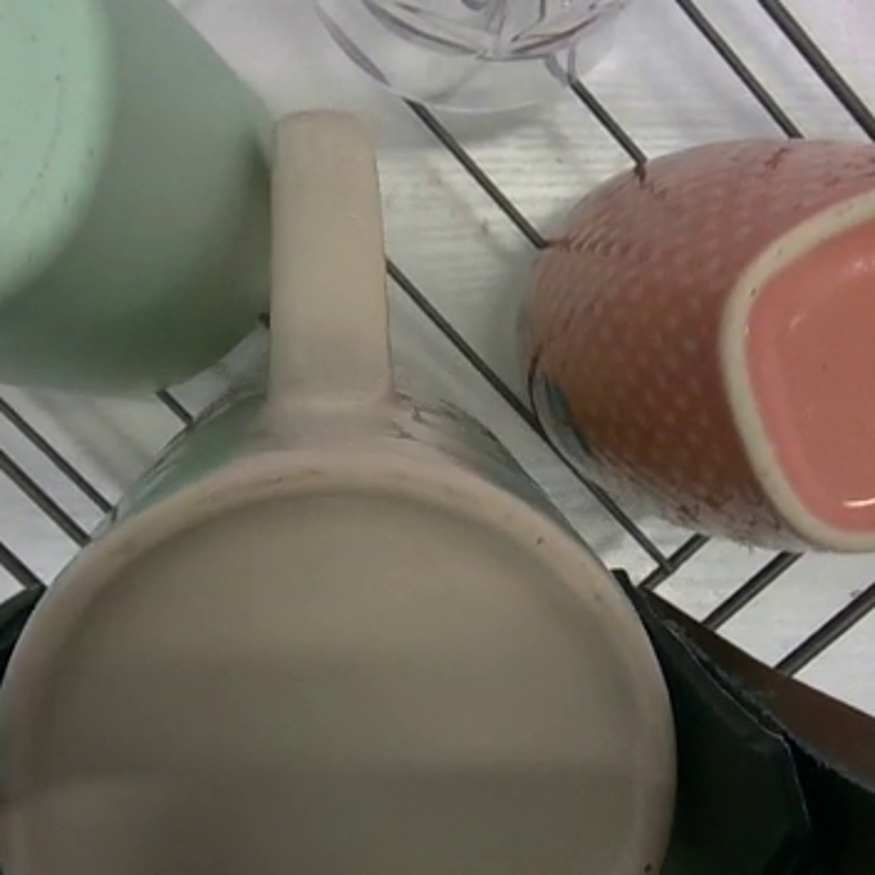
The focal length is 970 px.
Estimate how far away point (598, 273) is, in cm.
17.3
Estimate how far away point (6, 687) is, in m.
0.10
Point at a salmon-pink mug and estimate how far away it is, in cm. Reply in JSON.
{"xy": [809, 343], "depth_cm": 12.9}
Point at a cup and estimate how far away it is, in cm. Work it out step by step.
Pixel: (335, 739)
Endpoints: (115, 518), (671, 802)
Apparent size = √((671 − 115)² + (802 − 518)²) = 624 px
Actual size ≈ 6.5 cm
Distance = focal length × actual size / apparent size = 970 × 6.5 / 624 = 10.1 cm
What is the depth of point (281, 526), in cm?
9.7
